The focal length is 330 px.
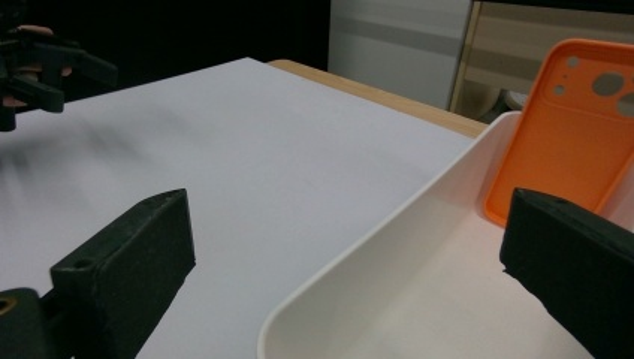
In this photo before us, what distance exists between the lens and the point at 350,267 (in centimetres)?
15.5

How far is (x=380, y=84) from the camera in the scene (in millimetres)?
1678

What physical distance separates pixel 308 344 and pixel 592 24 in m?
1.380

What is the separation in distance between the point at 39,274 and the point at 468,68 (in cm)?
150.2

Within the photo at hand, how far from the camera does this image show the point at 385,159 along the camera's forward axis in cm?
38.4

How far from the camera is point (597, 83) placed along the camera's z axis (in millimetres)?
223

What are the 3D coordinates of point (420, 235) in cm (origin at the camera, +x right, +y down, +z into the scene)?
(6.9, 3.7, 21.4)

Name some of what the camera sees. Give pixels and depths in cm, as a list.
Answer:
- case (573, 130): 23.8 cm

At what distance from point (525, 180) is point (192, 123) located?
41.4 cm

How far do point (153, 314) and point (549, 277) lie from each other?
9.3 cm

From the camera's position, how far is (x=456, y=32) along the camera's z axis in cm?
131.7

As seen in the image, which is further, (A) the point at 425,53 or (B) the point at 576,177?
(A) the point at 425,53

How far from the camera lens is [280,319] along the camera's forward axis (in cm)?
12.7

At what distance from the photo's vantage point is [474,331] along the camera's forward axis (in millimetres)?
211

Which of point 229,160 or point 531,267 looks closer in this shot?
point 531,267

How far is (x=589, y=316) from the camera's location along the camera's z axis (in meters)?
0.069

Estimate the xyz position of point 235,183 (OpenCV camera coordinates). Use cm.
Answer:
(-8.7, 0.5, 35.1)
